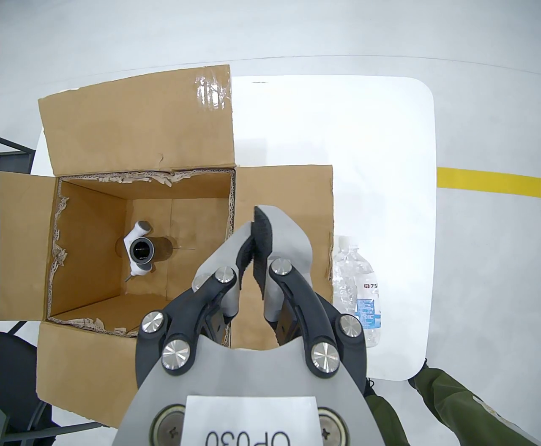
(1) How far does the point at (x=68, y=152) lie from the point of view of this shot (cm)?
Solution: 29.8 centimetres
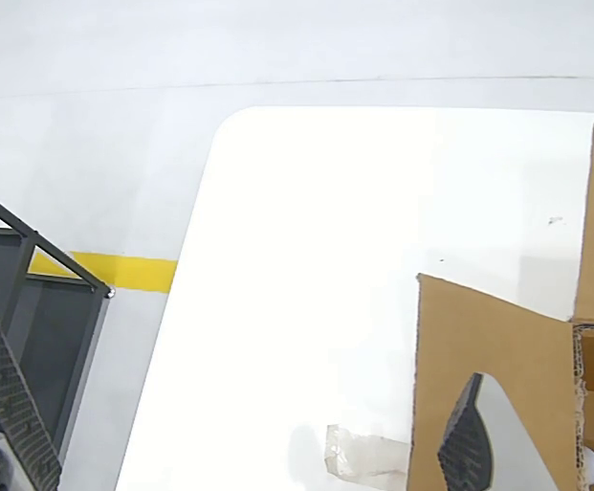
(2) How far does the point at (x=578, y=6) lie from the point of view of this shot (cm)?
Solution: 144.8 centimetres
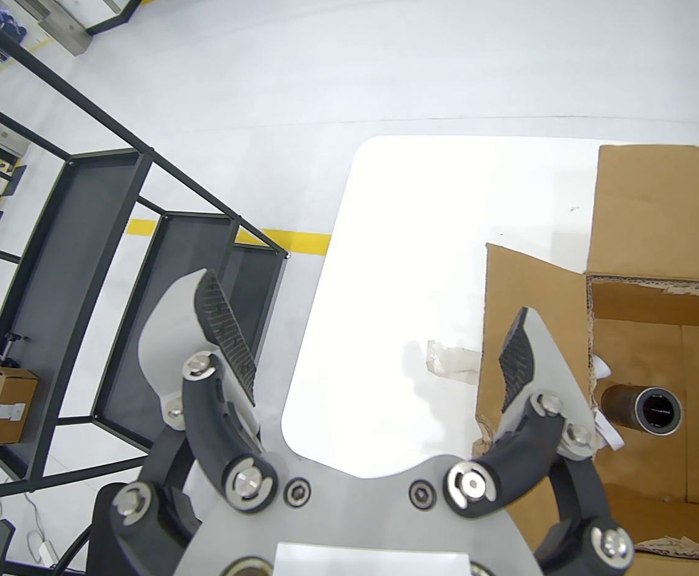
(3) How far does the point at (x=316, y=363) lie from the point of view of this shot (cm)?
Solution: 48.7 centimetres
